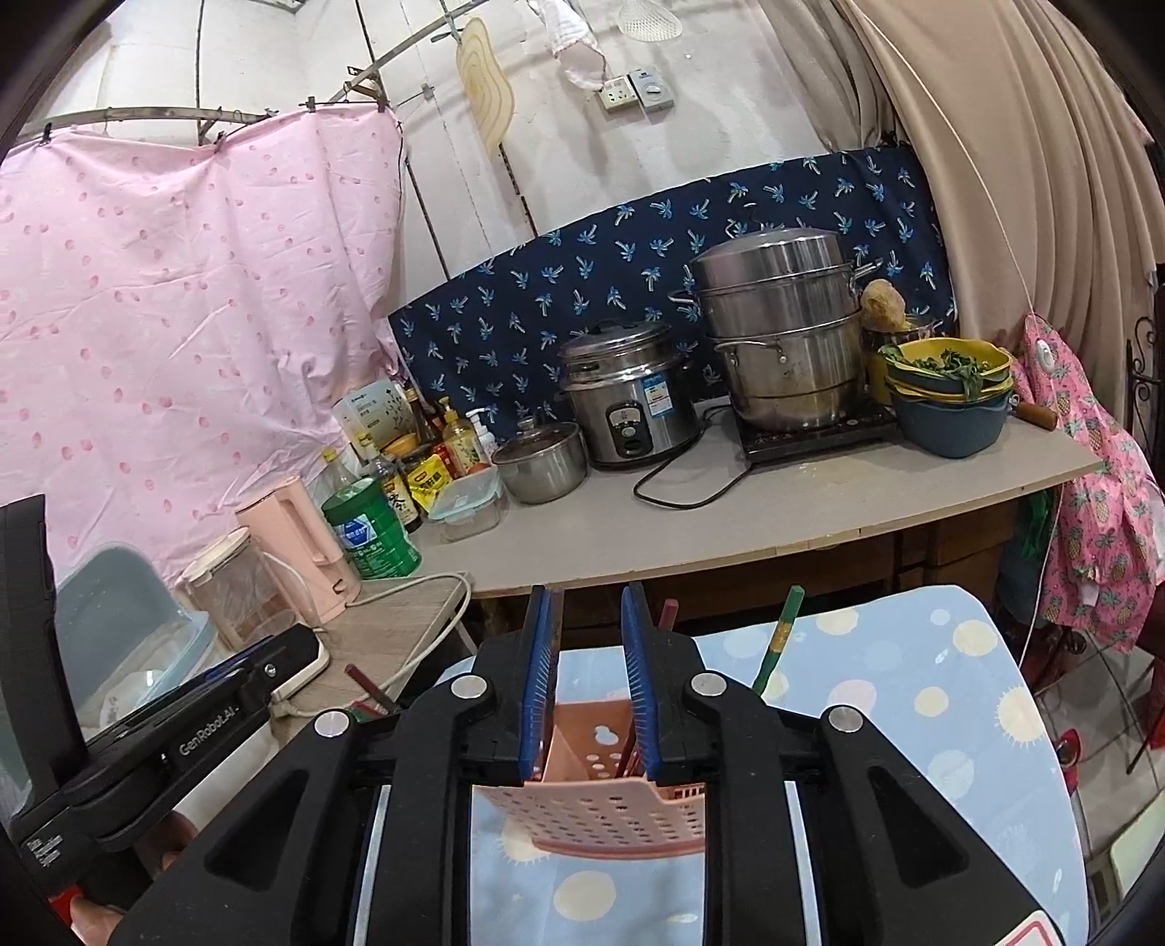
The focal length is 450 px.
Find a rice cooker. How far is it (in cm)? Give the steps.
Location: (625, 386)
Edges: (571, 402), (685, 381)
Size in pixels = √((685 − 571)² + (402 − 381)²) = 116 px
Physical size ≈ 22.6 cm
Depth = focal length × physical size ÷ size in pixels = 450 × 22.6 ÷ 116 = 87.7 cm
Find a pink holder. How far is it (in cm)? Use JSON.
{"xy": [580, 813], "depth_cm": 24.3}
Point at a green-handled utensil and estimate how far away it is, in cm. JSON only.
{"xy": [794, 599], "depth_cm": 22.5}
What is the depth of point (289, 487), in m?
0.589
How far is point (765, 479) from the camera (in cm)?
69.1
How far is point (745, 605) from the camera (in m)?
0.658
